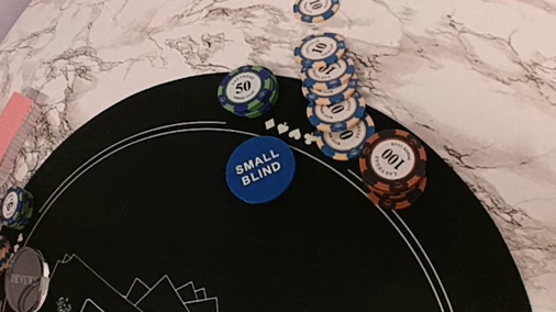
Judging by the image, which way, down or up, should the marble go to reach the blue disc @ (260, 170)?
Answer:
Down.
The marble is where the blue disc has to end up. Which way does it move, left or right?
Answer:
Right.
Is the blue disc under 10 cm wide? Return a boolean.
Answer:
True
